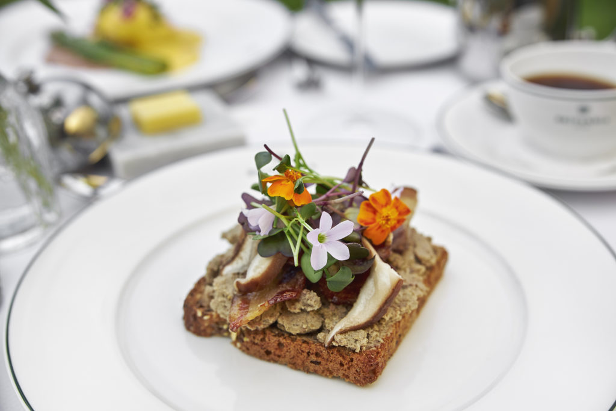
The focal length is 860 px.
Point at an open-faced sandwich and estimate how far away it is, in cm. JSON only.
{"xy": [318, 271], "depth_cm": 36.8}
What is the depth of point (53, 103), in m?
0.506
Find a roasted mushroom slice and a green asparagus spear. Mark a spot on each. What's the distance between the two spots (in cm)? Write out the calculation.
Roasted mushroom slice: pixel (370, 297), depth: about 37.0 cm
Green asparagus spear: pixel (109, 54), depth: about 65.1 cm
Gap across the image: about 23.4 cm
Depth gap = 65.1 - 37.0 = 28.1 cm
Total distance = sqrt(gap across the image^2 + depth gap^2) = sqrt(23.4^2 + 28.1^2) = 36.6 cm
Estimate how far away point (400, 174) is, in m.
0.479
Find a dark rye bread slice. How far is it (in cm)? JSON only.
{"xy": [308, 345], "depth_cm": 37.4}
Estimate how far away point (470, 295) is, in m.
0.411
